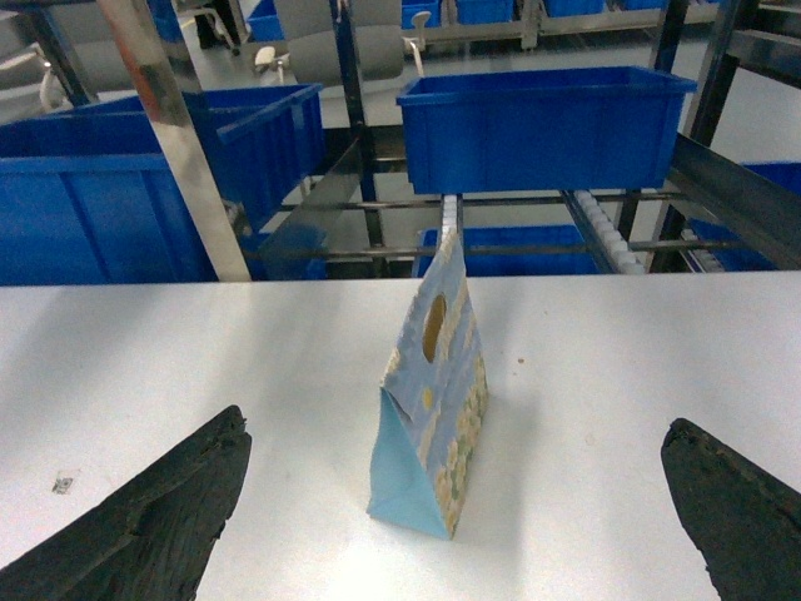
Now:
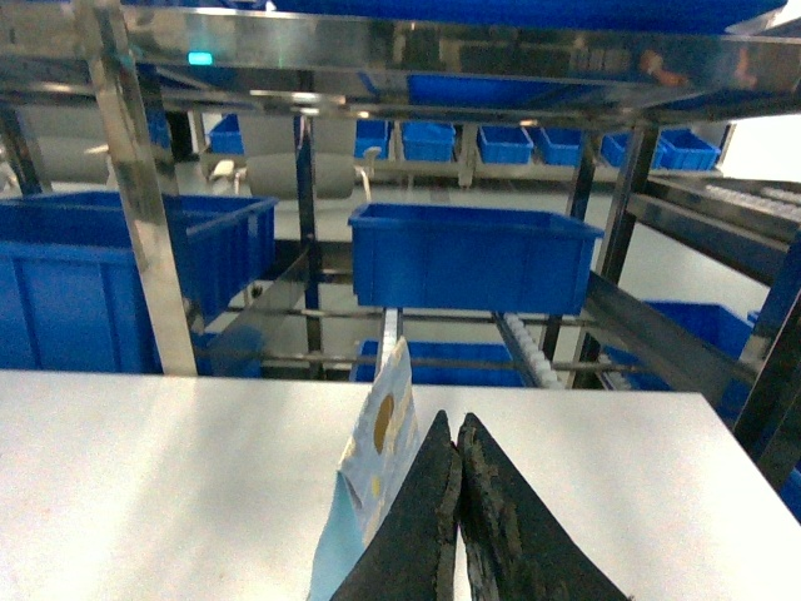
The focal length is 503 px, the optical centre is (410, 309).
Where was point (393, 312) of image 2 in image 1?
[452, 198]
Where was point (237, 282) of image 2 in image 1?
[288, 178]
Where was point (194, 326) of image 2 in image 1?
[241, 229]
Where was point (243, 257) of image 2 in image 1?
[291, 151]
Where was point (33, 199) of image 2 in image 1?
[78, 111]
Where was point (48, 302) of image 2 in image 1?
[101, 216]
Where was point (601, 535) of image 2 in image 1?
hidden
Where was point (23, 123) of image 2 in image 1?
[55, 28]
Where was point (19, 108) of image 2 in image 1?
[47, 9]
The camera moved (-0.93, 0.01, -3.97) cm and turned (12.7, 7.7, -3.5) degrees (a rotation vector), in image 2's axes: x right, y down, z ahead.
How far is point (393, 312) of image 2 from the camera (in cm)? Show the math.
In image 1: (452, 198)
Lens distortion: small
Corrected for the turn = (452, 198) rotated by (-12.7, -7.7, 3.5) degrees = (387, 312)
Parallax in x = 387 - 393 = -6 px, too small to triangulate
Estimated depth ≈ 94.7 cm
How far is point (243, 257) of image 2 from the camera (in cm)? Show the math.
In image 1: (291, 151)
Lens distortion: small
Corrected for the turn = (291, 151) rotated by (-12.7, -7.7, 3.5) degrees = (231, 255)
Parallax in x = 231 - 243 = -12 px
Pixels from centre = 231 - 410 = -179 px
Depth = (focal length · move right - pixels from centre · move ahead) / parallax = (503 · (-0.93) - (-179) · (-3.97)) / (-12) = (-467.79 - 710.63) / (-12) = -1178.42 / (-12) = 98.2 cm
